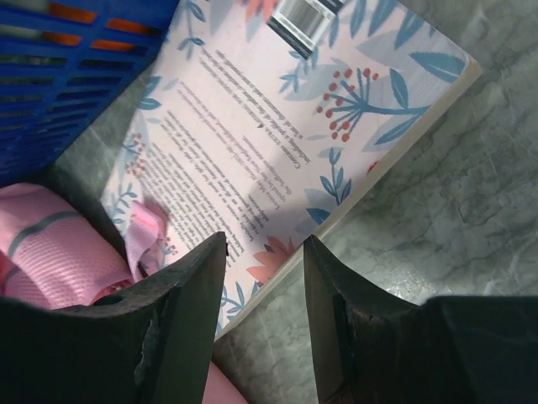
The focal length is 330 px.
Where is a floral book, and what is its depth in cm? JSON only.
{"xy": [270, 121], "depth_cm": 15.0}
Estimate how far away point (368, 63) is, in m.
0.126
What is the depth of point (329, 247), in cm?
17.2
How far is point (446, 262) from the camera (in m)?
0.144
